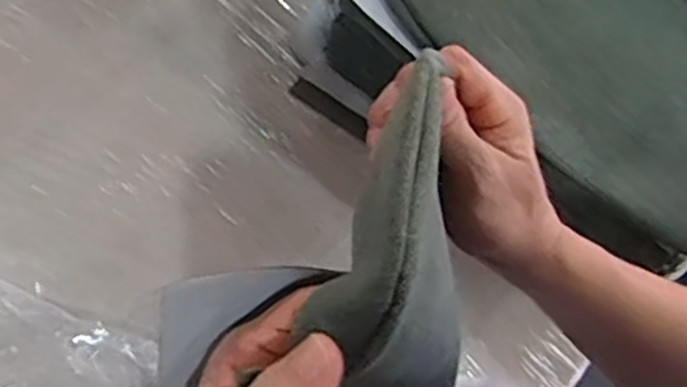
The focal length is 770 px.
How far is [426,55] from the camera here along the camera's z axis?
0.367 m

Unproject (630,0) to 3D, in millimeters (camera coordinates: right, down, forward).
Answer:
(294, -198, 777)

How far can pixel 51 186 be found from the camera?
790 millimetres

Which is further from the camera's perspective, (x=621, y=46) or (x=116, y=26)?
(x=116, y=26)

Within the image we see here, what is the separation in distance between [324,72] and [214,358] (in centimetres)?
54.3

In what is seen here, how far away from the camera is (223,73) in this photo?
85.1 centimetres

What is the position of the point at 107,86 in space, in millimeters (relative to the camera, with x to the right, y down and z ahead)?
(-258, -117, 835)

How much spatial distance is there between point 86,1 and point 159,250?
319mm

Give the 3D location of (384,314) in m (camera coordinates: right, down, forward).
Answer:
(0.015, 0.044, 0.292)

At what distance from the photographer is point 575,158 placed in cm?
68.4

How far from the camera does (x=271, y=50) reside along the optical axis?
0.865m

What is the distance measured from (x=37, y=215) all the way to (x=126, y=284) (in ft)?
0.395

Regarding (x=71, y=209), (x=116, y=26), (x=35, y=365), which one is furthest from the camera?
(x=116, y=26)

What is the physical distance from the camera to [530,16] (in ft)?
2.493

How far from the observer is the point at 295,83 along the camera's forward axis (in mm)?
850

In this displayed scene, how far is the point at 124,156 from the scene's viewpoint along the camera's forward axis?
31.63 inches

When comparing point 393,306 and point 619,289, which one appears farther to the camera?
point 619,289

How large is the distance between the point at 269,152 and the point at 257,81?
3.44 inches

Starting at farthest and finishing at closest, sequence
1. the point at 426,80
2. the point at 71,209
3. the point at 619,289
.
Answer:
the point at 71,209
the point at 619,289
the point at 426,80

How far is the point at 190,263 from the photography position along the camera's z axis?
76.5cm

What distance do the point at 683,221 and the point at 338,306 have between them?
45.2 cm

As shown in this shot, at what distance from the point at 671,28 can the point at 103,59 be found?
603mm

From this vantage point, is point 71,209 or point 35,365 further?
point 71,209
